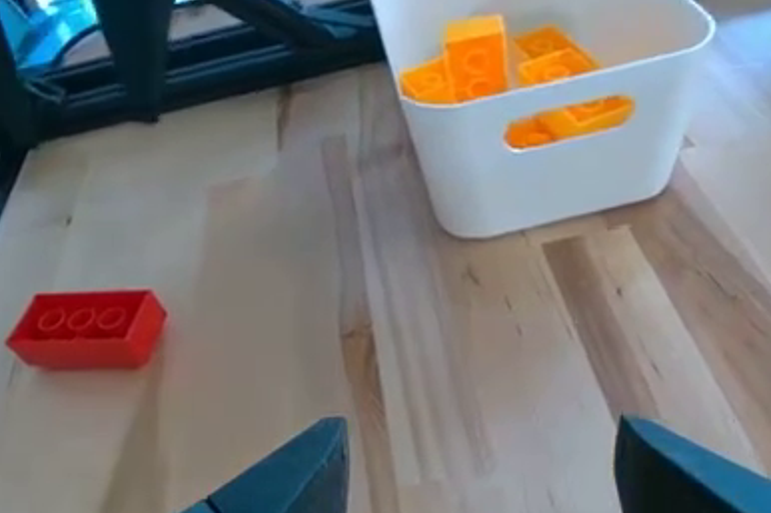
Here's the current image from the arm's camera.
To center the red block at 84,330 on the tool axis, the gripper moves 171 millimeters left and 48 millimeters down.
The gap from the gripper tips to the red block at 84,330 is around 256 millimeters.
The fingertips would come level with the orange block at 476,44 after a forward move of 269 millimeters.
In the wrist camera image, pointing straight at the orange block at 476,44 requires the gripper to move up.
